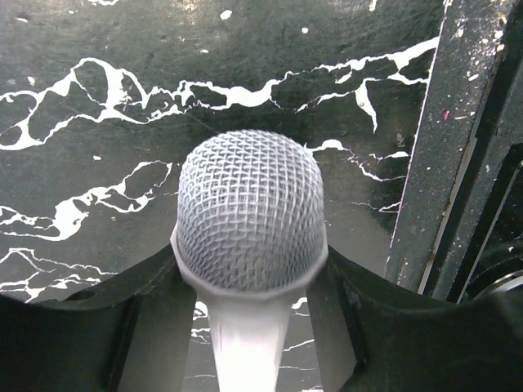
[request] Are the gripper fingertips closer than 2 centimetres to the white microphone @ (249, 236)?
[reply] nope
